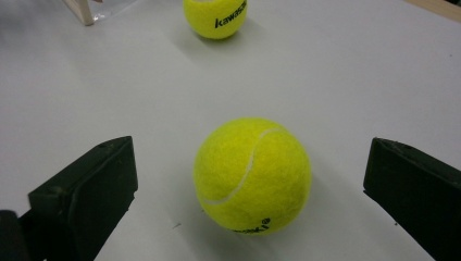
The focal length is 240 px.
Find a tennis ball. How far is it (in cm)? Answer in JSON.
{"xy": [251, 166], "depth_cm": 11.0}
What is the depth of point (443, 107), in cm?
21.0
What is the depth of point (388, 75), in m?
0.23
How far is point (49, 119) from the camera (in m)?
0.20
